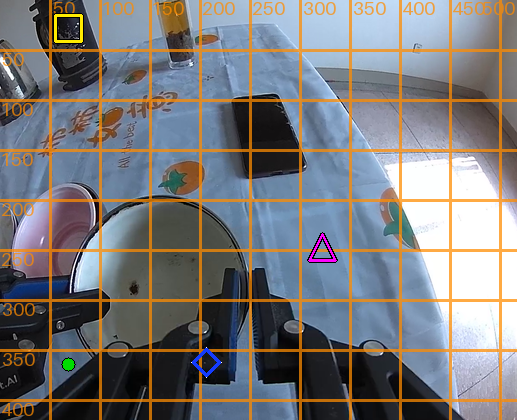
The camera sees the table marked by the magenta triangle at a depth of 0.255 meters.
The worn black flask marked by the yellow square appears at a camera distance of 0.343 meters.
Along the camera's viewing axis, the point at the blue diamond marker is 0.068 meters out.
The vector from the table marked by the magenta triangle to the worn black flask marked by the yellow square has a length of 0.650 meters.
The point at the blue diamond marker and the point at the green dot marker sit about 0.236 meters from each other.
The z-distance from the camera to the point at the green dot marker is 0.176 meters.
